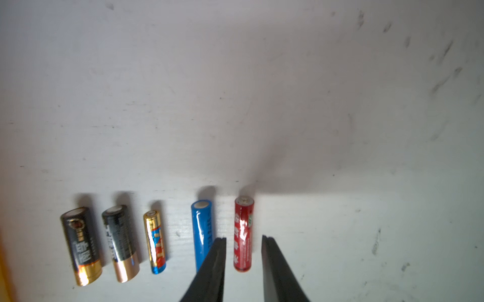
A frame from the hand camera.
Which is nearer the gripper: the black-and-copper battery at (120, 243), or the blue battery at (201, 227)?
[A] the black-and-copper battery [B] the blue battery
B
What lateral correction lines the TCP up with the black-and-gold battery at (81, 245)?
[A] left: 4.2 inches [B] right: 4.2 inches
A
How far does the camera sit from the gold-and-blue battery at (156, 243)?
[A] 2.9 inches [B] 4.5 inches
B
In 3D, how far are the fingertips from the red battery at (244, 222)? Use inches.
0.6 inches
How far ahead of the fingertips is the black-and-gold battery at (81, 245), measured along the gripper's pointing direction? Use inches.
0.4 inches
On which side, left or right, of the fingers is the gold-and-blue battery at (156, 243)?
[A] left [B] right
A
